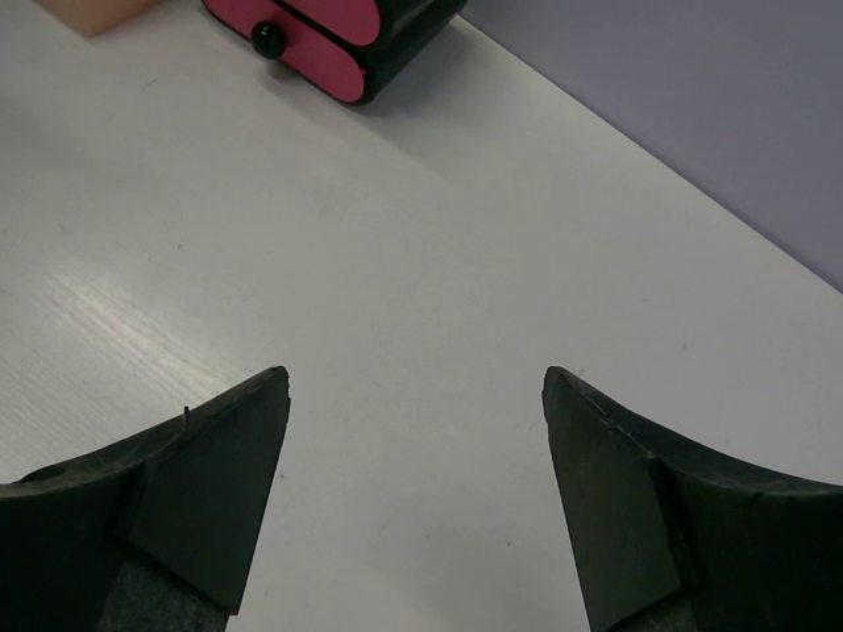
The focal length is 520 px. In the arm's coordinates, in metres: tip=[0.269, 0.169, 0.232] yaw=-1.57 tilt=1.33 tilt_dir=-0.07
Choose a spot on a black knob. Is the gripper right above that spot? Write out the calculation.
Black knob: at (268, 36)
Where the gripper would land: (336, 480)
Error right in the picture ≈ -0.092 m
Error up in the picture ≈ 0.348 m
Picture right, in the arm's axes = (cos(yaw), sin(yaw)) = (cos(-1.57), sin(-1.57)) = (0.001, -1.000)
Picture up, in the arm's axes = (-sin(yaw), cos(yaw)) = (1.000, 0.001)
Move = error right · picture right + error up · picture up = -0.092 · (0.001, -1.000) + 0.348 · (1.000, 0.001) = (0.348, 0.092) m
Goal = tip + move = (0.269, 0.169) + (0.348, 0.092) = (0.617, 0.261) m
Length of the move = √(0.348² + 0.092²) = 0.360 m
Lined up (within 0.02 m)? 0.360 ≥ 0.02, so no
